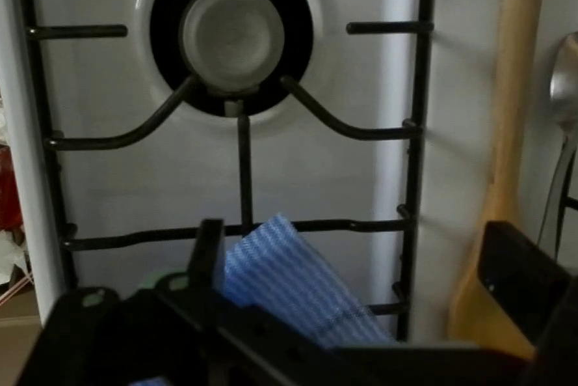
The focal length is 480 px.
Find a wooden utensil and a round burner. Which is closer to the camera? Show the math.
Wooden utensil: pixel (481, 325), depth: about 33.6 cm
Round burner: pixel (233, 21), depth: about 28.0 cm
Depths: 28.0 < 33.6
Closer: round burner
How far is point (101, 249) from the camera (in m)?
0.322
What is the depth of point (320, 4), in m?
0.297
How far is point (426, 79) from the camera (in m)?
0.295
